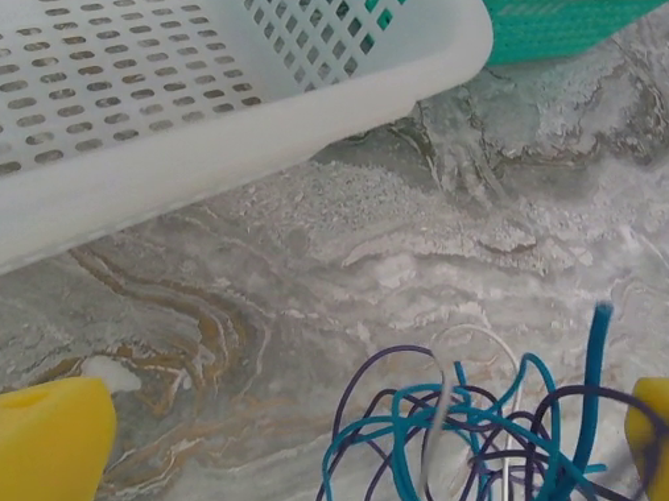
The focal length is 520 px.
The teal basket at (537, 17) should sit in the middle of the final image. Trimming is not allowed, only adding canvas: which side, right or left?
Right
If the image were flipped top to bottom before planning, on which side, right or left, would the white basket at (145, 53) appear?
Left
